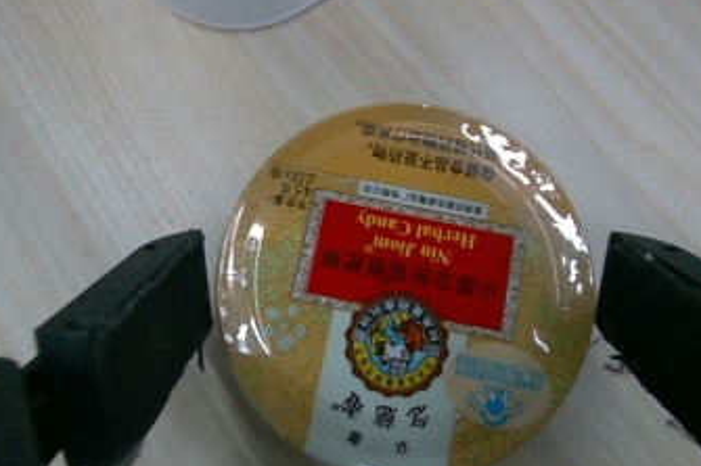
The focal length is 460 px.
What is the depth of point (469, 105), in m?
0.112
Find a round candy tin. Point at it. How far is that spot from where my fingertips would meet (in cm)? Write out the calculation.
Where the fingertips would meet: pixel (399, 258), depth ~ 11.2 cm
Round candy tin: pixel (409, 295), depth ~ 8.5 cm
Ahead = object depth - fingertip depth = 8.5 - 11.2 = -2.7 cm
Right of the fingertips ~ 0.0 cm
Down from the fingertips ~ 0.5 cm
Straight-line distance = sqrt(ahead**2 + right**2 + down**2) = sqrt((-2.7)**2 + 0.0**2 + 0.5**2) = 2.7 cm
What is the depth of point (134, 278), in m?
0.067
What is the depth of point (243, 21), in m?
0.113
